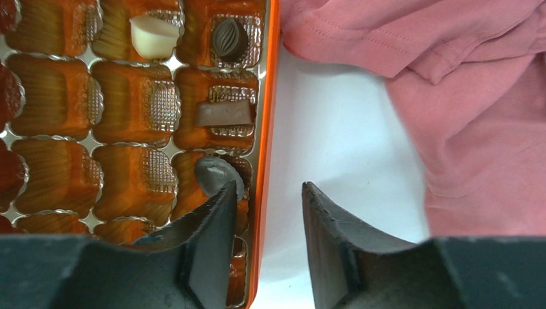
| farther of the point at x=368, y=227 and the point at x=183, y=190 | The point at x=183, y=190. |
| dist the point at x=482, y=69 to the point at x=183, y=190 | 19 centimetres. |
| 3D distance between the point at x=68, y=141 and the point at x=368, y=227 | 17 centimetres. |
